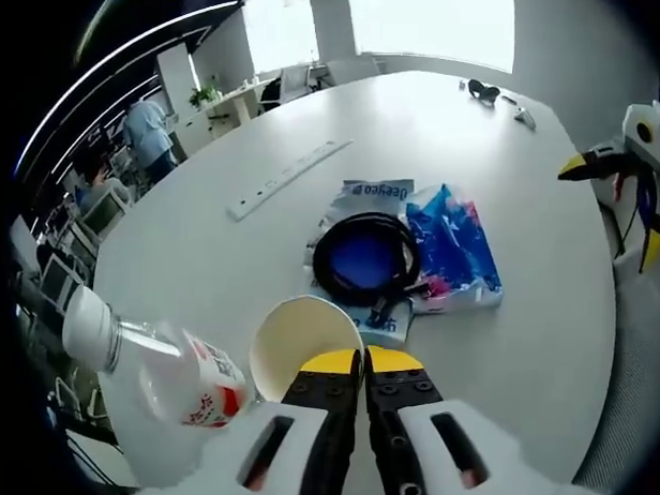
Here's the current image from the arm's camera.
Input: how far away is the paper cup at (x=303, y=341) from the camera in this shot
Output: 0.136 m
Input: Depth order question: does the table at (x=450, y=129) come after the spot at pixel (x=344, y=203) going away from the camera?
Output: yep
Input: How far off is the spot at pixel (x=348, y=91) from whoever took this picture?
Output: 0.840 m
Input: Next: depth of the spot at pixel (x=242, y=101) minus depth of the spot at pixel (x=240, y=334).
Output: 2.603 m
Input: Which object lies further away from the lens, the spot at pixel (x=254, y=126) or the spot at pixel (x=285, y=317)?
Output: the spot at pixel (x=254, y=126)
Input: What is the depth value of the spot at pixel (x=535, y=169)?
Output: 0.302 m
